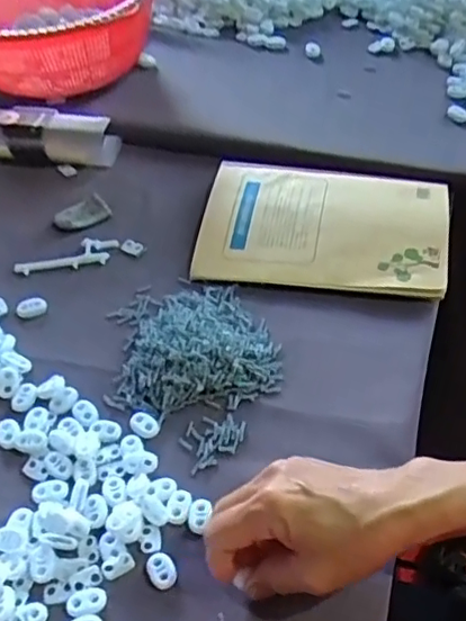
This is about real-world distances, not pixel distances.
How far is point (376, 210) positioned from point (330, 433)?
226mm

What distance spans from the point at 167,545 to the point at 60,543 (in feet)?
0.214

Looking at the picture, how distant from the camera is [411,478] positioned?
1.081 ft

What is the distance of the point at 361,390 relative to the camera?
461 millimetres

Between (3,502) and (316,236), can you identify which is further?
(316,236)

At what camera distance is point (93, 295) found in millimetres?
559

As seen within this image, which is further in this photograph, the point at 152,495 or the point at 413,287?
the point at 413,287

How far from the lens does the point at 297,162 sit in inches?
24.71

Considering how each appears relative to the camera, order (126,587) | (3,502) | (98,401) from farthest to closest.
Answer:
(98,401)
(3,502)
(126,587)

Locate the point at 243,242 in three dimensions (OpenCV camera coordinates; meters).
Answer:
(0.011, -0.056, 0.568)

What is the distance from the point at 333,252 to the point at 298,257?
0.110 ft

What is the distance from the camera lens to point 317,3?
0.831 m

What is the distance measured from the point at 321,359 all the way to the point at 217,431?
99 millimetres

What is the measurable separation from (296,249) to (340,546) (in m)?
0.284

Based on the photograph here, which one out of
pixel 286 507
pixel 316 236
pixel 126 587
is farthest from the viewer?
pixel 316 236

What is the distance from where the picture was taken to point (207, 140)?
2.175ft

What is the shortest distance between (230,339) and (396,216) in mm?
192

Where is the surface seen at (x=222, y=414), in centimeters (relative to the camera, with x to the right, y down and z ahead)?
(-0.7, 7.5, 45.7)

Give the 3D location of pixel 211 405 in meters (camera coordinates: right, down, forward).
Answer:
(-0.015, 0.070, 0.467)

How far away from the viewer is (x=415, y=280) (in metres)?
0.513

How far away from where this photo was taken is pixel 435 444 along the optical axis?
0.829m

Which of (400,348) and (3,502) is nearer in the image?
(3,502)

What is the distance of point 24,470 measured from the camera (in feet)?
1.464
